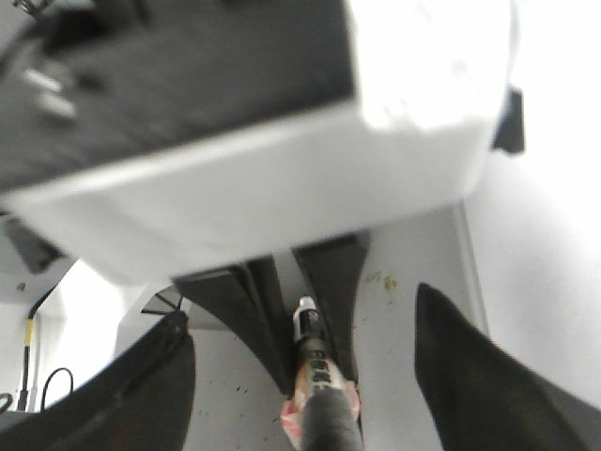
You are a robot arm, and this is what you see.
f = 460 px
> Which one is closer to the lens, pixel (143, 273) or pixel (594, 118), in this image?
pixel (143, 273)
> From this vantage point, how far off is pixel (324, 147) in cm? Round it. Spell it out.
six centimetres
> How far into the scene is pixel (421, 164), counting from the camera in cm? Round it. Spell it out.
six centimetres
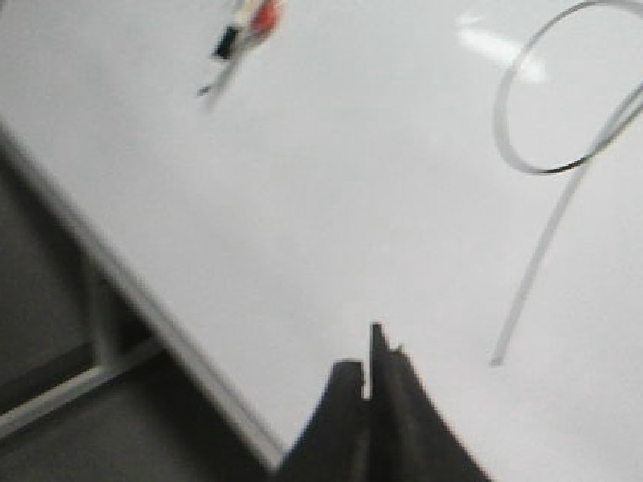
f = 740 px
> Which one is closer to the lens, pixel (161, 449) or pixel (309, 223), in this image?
pixel (309, 223)
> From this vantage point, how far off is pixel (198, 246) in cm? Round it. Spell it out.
fifty-eight centimetres
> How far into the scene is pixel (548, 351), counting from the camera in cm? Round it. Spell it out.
forty-one centimetres
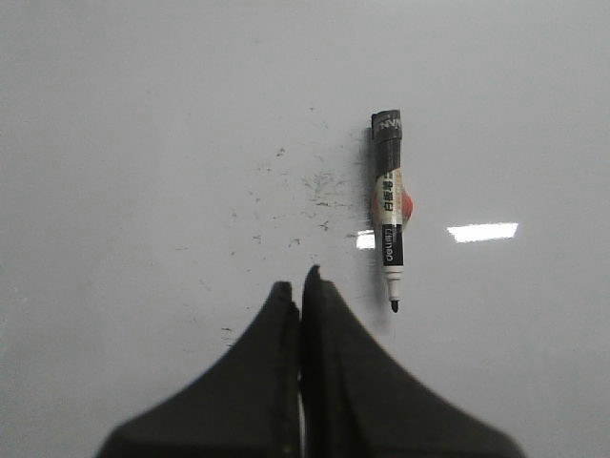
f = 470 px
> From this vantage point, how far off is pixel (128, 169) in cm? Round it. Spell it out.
thirty-five centimetres
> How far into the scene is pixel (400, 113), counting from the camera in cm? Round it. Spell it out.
thirty-five centimetres
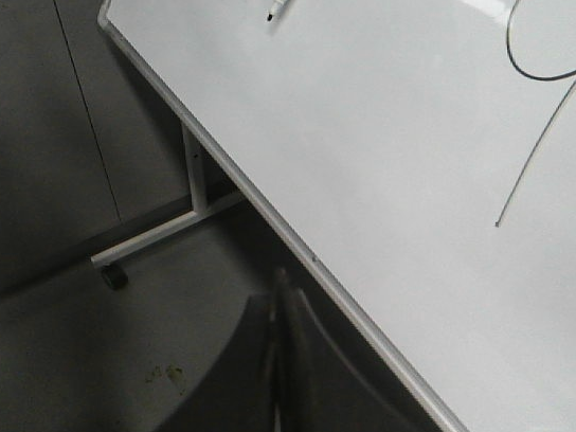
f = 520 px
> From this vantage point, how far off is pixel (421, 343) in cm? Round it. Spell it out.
forty-five centimetres
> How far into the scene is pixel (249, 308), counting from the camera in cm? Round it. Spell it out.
ten centimetres
